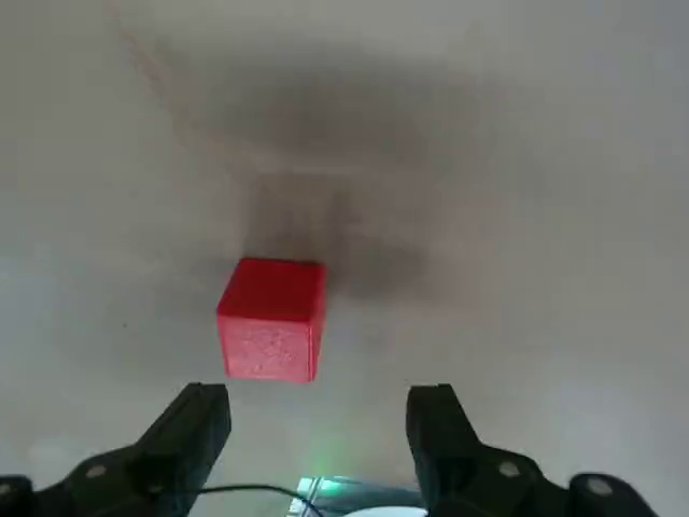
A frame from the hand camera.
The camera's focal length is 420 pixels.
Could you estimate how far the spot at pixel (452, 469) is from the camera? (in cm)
9.9 centimetres

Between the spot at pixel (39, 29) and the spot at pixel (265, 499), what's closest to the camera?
The spot at pixel (39, 29)

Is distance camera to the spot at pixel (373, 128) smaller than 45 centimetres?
Yes

